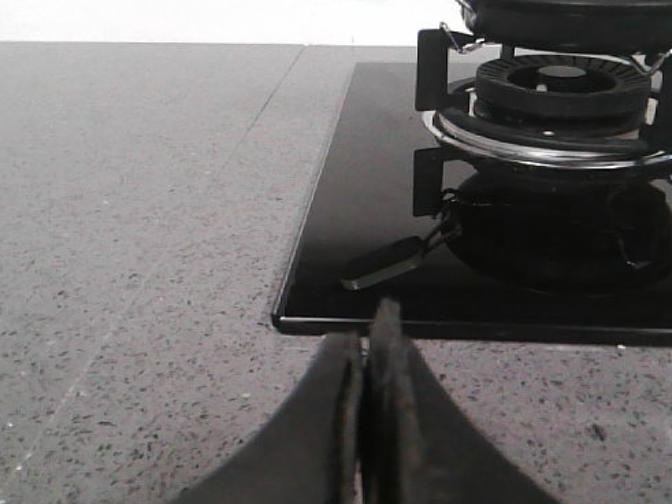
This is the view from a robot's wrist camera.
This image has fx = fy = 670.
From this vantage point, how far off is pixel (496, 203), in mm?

334

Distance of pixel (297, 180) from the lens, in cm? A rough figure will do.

38

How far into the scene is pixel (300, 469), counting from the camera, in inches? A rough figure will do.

3

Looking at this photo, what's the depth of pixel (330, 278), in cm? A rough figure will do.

28

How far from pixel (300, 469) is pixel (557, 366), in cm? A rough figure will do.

17

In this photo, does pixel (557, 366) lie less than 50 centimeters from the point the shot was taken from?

yes

